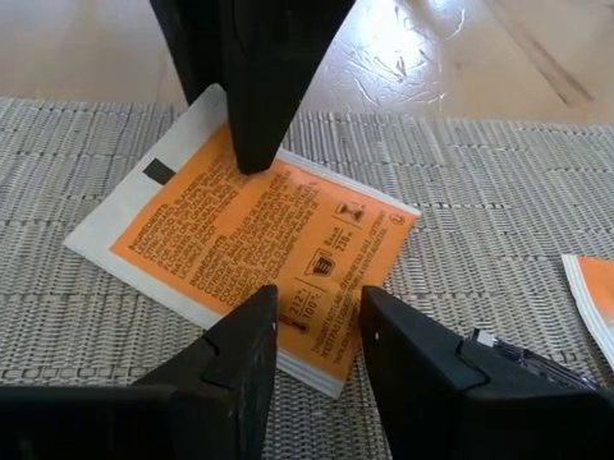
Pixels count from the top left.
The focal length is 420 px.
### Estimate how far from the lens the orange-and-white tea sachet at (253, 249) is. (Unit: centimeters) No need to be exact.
13 centimetres

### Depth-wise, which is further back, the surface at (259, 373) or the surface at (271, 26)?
the surface at (271, 26)

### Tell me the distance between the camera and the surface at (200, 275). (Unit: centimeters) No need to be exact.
12 centimetres

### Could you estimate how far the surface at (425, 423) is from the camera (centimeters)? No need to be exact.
7 centimetres

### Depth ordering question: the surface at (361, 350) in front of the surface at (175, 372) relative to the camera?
no

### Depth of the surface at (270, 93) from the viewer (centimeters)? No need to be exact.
12 centimetres

